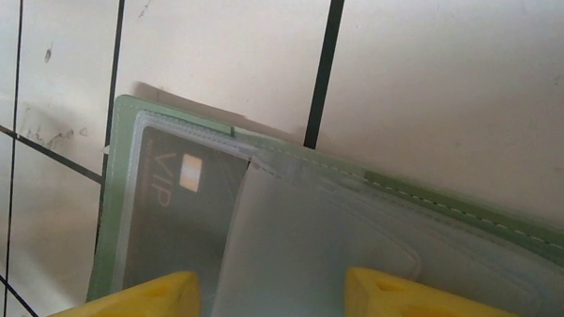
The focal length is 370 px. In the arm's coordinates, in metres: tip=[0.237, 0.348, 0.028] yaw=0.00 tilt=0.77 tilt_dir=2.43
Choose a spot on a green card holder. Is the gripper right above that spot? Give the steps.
Green card holder: pixel (114, 206)
Spot straight below the gripper: (294, 278)
Error right in the picture ~ -0.083 m
Error up in the picture ~ 0.015 m
Picture right, in the arm's axes = (cos(yaw), sin(yaw)) = (cos(0.00), sin(0.00)) = (1.000, 0.000)
Picture up, in the arm's axes = (-sin(yaw), cos(yaw)) = (0.000, 1.000)
Move = error right * picture right + error up * picture up = -0.083 * (1.000, 0.000) + 0.015 * (0.000, 1.000) = (-0.083, 0.015) m
New position = tip + move = (0.237, 0.348) + (-0.083, 0.015) = (0.154, 0.363) m
Length of the move = sqrt((-0.083)**2 + 0.015**2) = 0.084 m
Lined up (within 0.02 m)? 0.084 >= 0.02, so no
